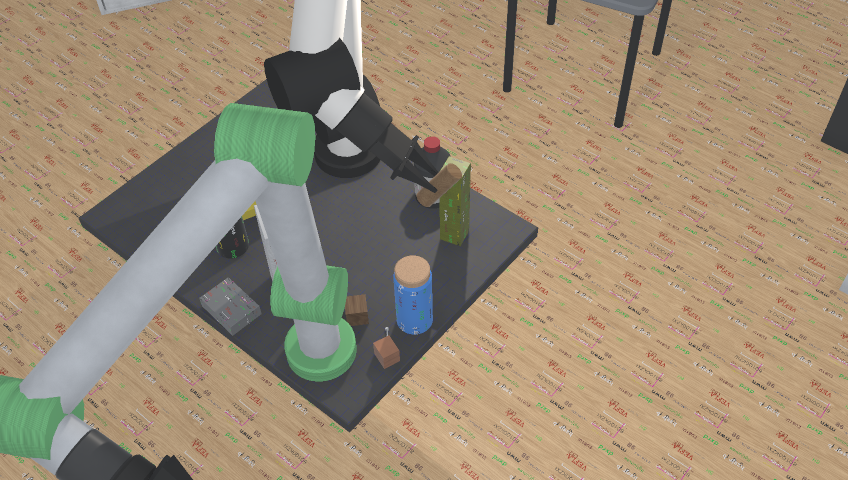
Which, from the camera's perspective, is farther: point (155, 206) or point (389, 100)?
point (389, 100)

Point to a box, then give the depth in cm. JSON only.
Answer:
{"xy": [456, 206], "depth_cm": 167.9}

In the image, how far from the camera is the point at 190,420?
2.36 meters

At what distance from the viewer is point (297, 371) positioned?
1.58 meters

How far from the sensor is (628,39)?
323.6cm

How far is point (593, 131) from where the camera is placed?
2963 mm

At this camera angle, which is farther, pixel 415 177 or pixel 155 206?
pixel 155 206

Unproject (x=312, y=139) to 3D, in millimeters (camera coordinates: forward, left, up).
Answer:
(1192, 140, 126)

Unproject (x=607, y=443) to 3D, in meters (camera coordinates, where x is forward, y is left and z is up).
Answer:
(2.295, -0.444, -0.492)

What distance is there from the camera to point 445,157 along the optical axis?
1750 millimetres

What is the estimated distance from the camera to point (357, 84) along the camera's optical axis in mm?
1424

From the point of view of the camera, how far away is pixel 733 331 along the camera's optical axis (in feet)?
8.16

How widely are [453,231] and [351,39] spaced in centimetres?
39.0

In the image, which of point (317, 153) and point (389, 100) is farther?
point (389, 100)

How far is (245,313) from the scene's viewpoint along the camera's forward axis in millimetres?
1645

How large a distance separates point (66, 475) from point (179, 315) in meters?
1.44

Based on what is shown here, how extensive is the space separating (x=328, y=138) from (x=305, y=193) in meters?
0.55

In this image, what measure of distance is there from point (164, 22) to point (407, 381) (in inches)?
67.05
